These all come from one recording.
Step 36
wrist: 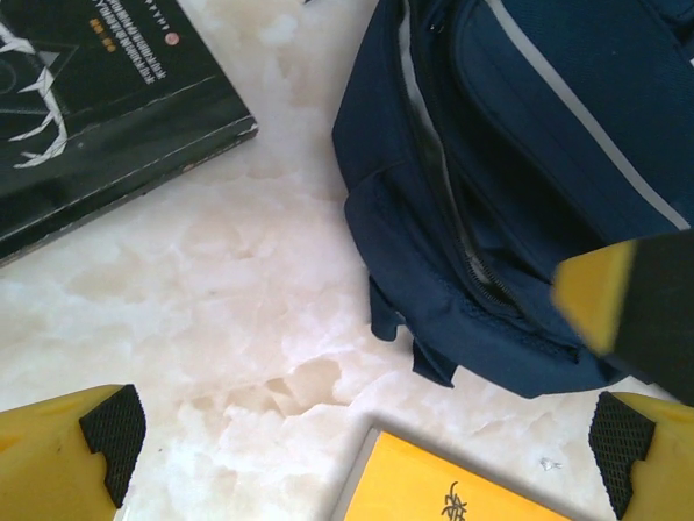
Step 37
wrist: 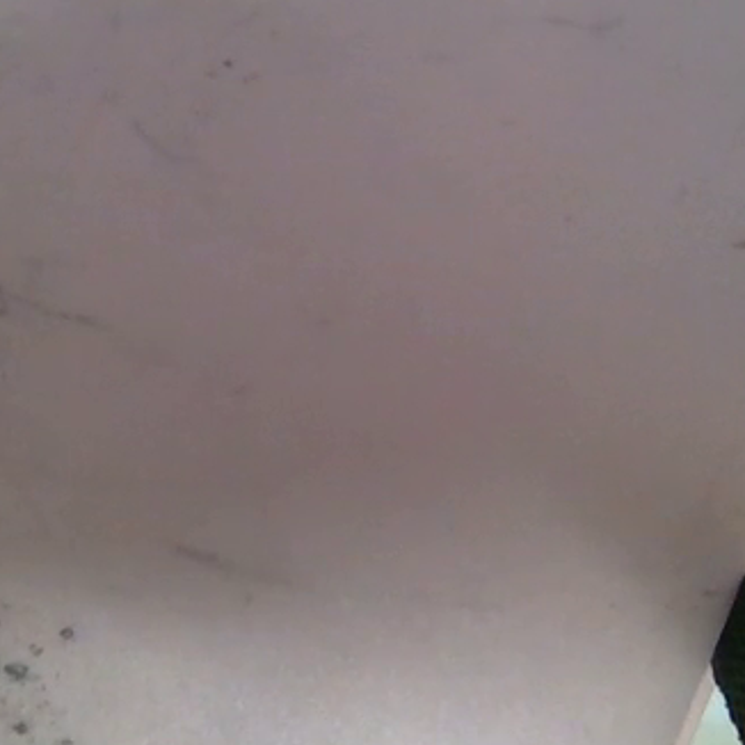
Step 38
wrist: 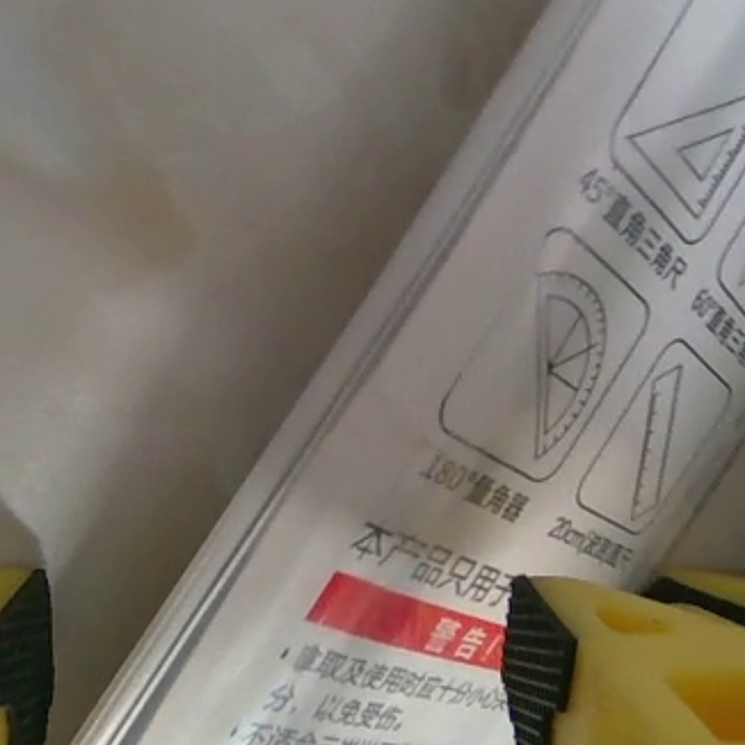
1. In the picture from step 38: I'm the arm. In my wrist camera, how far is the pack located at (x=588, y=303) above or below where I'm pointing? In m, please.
Move 0.027 meters up.
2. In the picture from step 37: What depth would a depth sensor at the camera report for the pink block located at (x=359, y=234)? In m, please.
It's about 0.078 meters away.
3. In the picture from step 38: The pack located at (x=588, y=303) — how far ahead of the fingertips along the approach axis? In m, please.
Roughly 0.020 meters ahead of the tips.
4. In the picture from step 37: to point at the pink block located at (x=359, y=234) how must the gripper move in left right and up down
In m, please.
About 0.006 meters to the right and 0.042 meters up.
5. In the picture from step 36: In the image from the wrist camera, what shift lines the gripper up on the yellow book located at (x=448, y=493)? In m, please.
Roughly 0.043 meters to the right and 0.154 meters down.
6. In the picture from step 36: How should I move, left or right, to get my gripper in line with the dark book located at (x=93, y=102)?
Pretty sure it's left.
